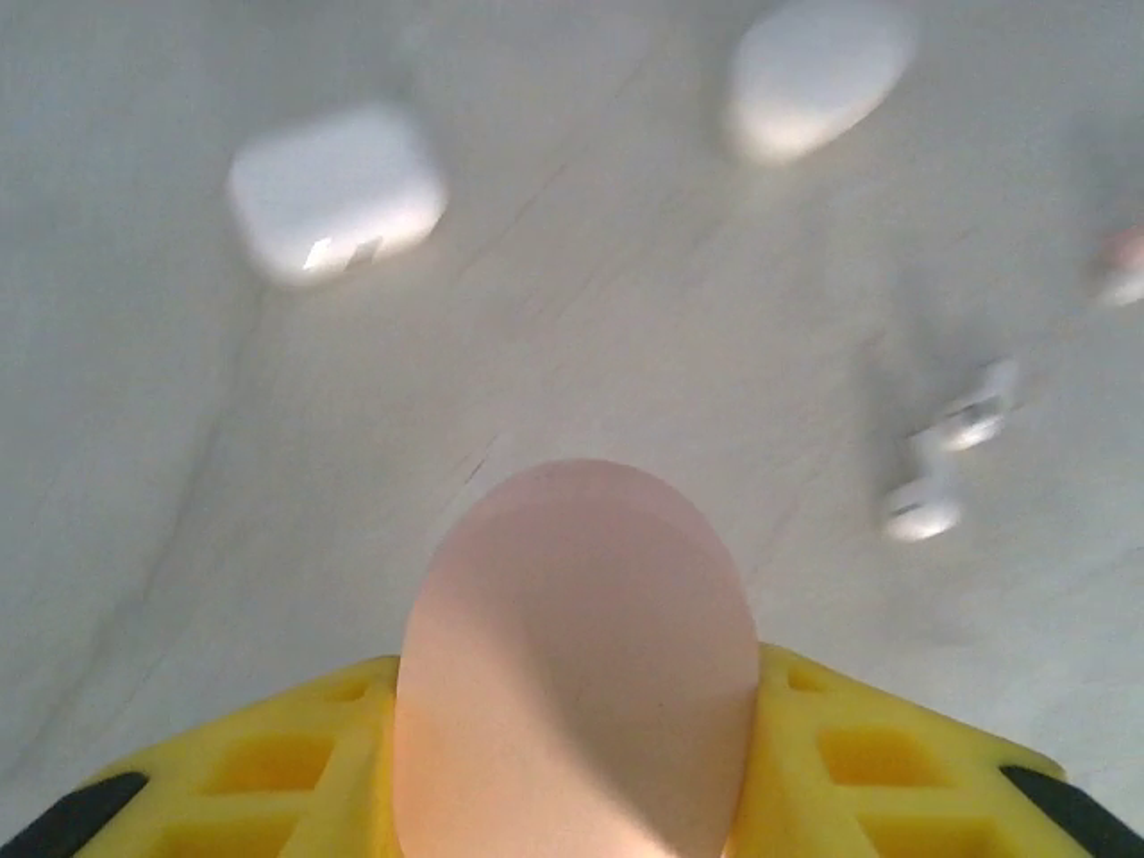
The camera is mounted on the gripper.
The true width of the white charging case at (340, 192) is 6.0 centimeters.
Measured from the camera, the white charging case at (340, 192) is 20.2 centimeters away.
